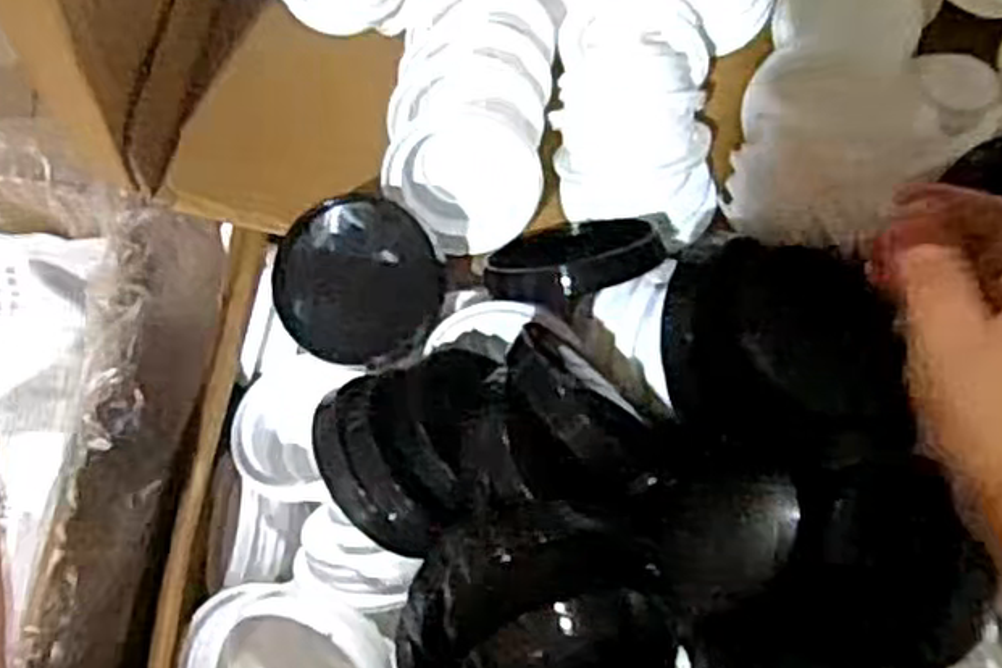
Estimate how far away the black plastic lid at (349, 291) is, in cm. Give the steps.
Endpoints: (270, 279), (449, 279)
Physical span ≈ 9.2 cm
Span in the image = 449 - 270 = 179 px
Focal length ≈ 1070 px
Depth = focal length × physical span / span in the image = 1070 × 9.2 / 179 = 55.0 cm
